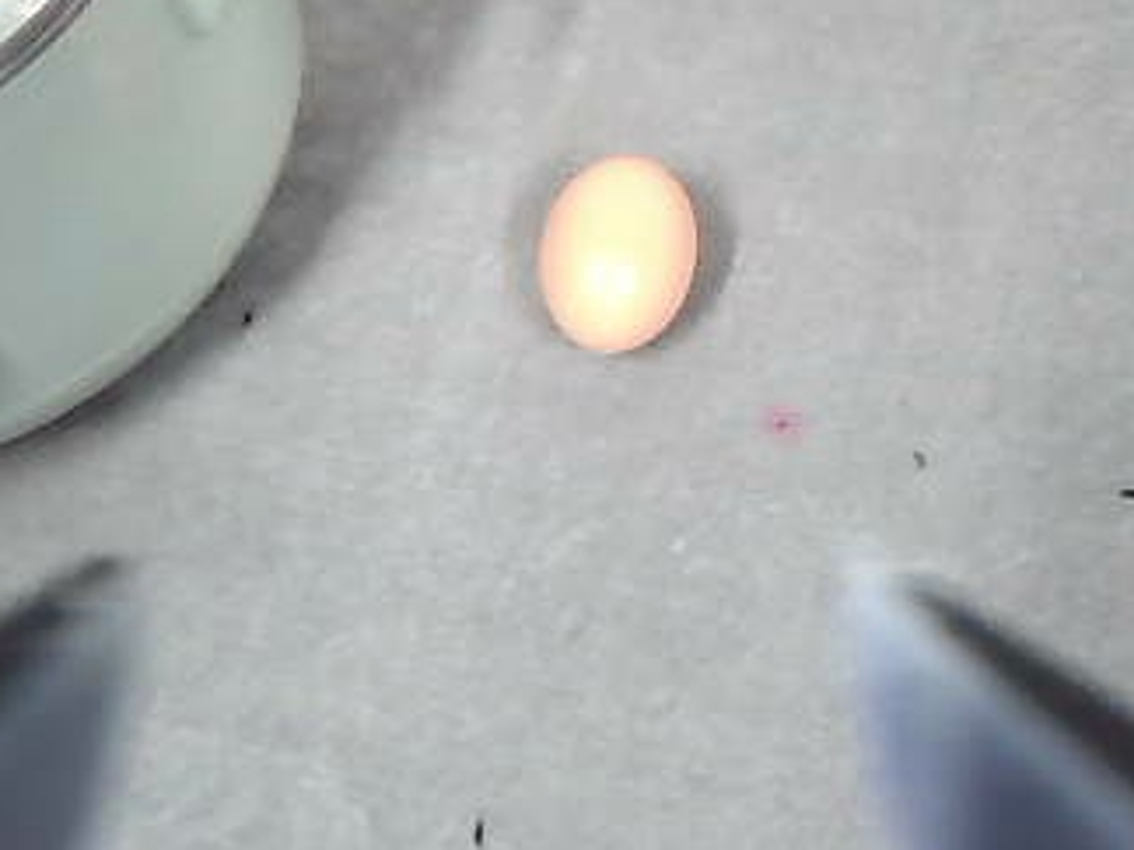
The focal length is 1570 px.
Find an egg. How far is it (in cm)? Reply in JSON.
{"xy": [621, 222], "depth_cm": 42.2}
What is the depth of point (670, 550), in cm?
41.3
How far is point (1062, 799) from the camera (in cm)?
9.6
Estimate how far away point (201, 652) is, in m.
0.412
